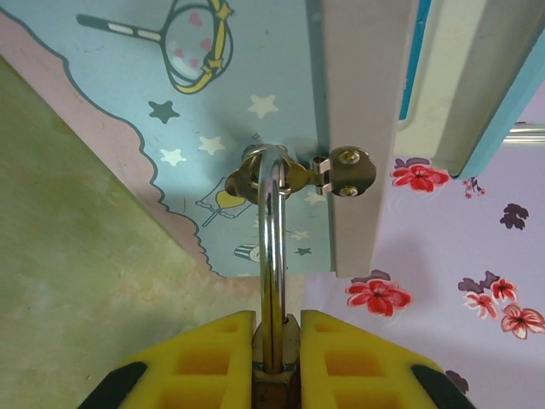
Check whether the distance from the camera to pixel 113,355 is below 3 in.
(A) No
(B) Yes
A
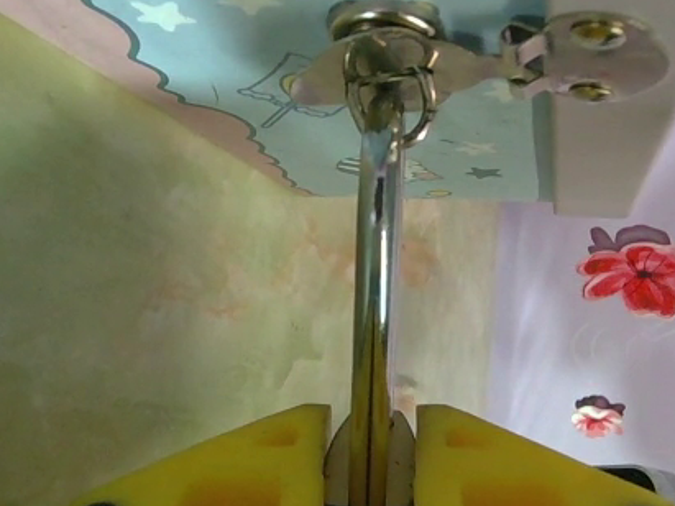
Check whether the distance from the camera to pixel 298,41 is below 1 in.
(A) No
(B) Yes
A
